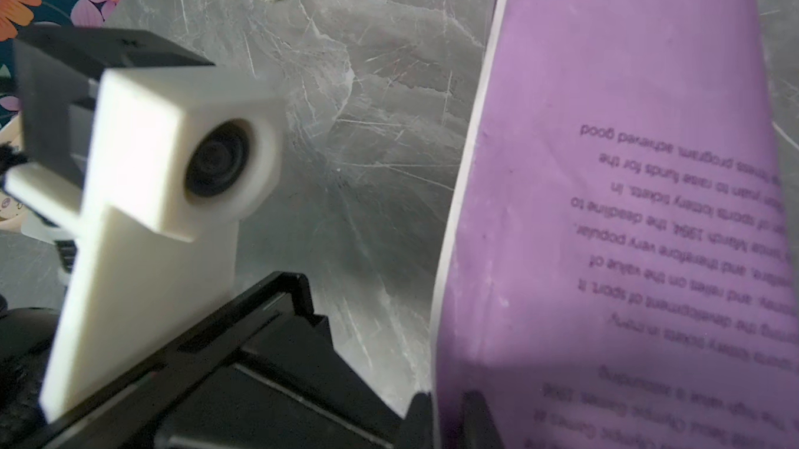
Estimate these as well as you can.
> Which sideways direction, as seen in the image, moves the gripper away from the paper at x=617, y=322?
Left
> Which way in the image should the gripper move, vertically, to close in on the paper at x=617, y=322? Reply with up or down.
Up
